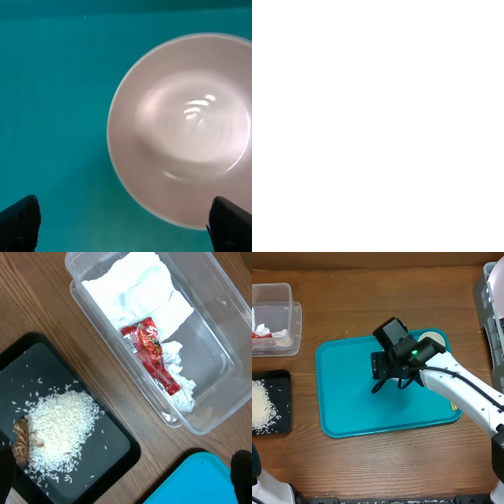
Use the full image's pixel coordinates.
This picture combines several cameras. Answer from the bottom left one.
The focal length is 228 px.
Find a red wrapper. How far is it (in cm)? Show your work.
Pixel: (152, 353)
Opposite edges: (135, 323), (162, 385)
Size in pixels = √((162 - 135)² + (385 - 323)²) = 68 px
True size ≈ 11.3 cm
Distance from the camera = focal length · true size / size in pixels = 228 · 11.3 / 68 = 37.9 cm
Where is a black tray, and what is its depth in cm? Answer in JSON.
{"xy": [118, 456], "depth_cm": 40.4}
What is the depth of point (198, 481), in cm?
42.7
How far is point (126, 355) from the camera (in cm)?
39.2
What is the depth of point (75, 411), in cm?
39.3
